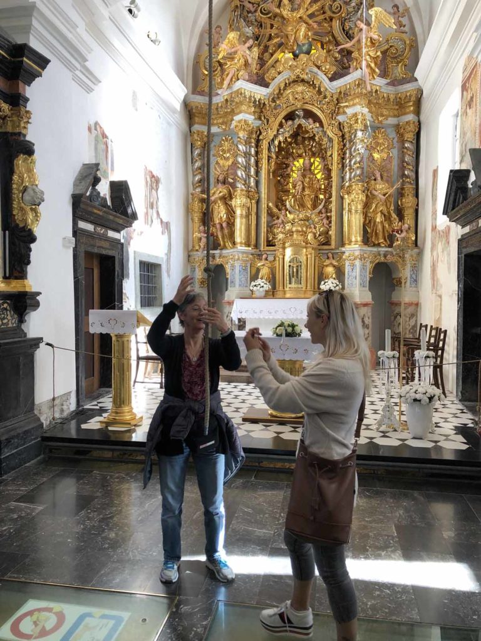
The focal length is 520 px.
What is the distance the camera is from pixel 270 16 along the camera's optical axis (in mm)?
14055

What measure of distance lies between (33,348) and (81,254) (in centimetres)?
214

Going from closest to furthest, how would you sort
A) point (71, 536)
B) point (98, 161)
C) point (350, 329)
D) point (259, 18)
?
1. point (350, 329)
2. point (71, 536)
3. point (98, 161)
4. point (259, 18)

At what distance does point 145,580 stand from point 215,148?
506 inches

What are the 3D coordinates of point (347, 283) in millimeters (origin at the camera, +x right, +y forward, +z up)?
(2757, 13477, 962)

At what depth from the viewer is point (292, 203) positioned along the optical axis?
14.3 m

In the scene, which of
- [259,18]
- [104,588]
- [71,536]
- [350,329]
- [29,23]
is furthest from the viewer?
[259,18]

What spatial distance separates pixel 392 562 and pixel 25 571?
251cm

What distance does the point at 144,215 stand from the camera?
1101 centimetres

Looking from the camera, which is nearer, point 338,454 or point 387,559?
point 338,454

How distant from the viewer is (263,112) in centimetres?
1420

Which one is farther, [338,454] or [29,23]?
[29,23]

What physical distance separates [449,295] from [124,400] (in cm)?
655

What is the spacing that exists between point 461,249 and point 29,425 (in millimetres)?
7323

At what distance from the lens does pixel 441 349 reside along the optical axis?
9.09 meters

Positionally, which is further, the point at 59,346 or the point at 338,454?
the point at 59,346

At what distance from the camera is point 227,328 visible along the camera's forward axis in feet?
9.50

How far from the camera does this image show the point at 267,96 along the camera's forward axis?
1402 centimetres

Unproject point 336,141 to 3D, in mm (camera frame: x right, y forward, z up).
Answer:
(2529, 13820, 4751)

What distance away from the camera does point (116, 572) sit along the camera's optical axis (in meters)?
3.47

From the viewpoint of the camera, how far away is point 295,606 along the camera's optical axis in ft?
8.69

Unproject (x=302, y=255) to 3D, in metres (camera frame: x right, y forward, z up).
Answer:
(1.60, 13.53, 1.70)

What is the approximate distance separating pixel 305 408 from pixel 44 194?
5575 millimetres
